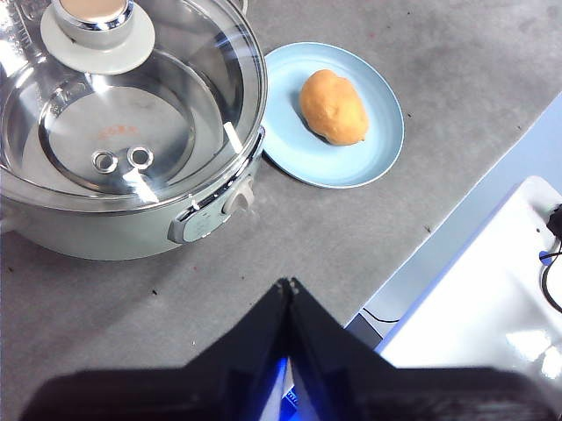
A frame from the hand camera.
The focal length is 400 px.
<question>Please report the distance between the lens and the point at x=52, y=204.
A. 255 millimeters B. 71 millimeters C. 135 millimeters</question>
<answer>A</answer>
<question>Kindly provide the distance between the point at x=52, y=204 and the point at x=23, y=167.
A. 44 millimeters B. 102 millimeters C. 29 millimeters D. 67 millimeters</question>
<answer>B</answer>
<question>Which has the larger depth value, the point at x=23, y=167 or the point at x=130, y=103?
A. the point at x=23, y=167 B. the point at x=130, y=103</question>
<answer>B</answer>
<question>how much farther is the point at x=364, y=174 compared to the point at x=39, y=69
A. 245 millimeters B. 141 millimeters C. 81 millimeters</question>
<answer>B</answer>
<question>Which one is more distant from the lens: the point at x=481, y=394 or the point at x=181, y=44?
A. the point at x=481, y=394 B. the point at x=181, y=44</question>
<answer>B</answer>
